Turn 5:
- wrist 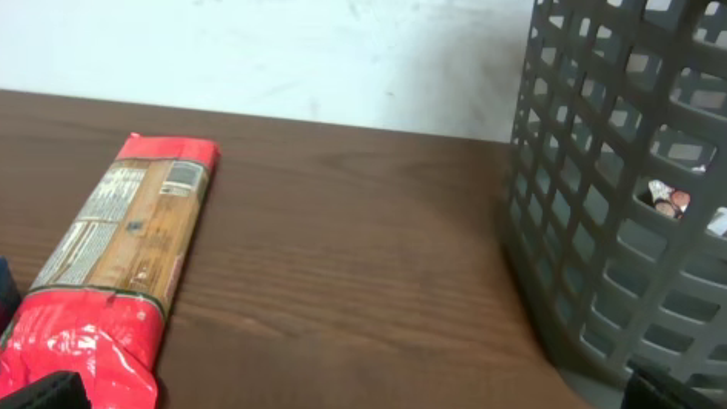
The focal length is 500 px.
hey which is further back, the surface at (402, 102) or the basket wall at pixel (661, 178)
the surface at (402, 102)

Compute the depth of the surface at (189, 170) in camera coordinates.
42.4 centimeters

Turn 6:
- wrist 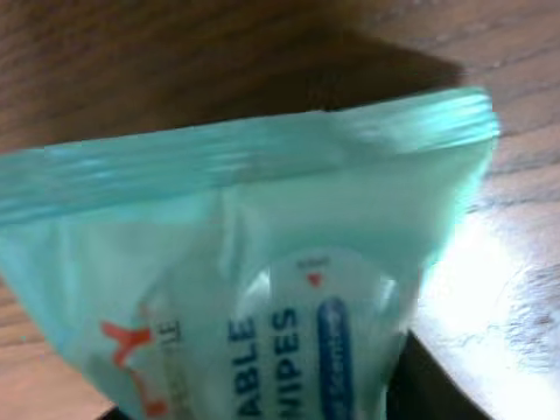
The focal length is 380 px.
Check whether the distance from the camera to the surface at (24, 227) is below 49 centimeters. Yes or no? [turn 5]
yes

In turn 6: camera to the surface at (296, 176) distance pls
8.5 centimeters

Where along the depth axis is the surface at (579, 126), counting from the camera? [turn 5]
29.2 centimeters

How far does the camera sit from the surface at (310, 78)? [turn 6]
7.8 centimeters

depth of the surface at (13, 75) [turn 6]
8.1 centimeters

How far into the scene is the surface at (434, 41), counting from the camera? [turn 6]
7.4 centimeters

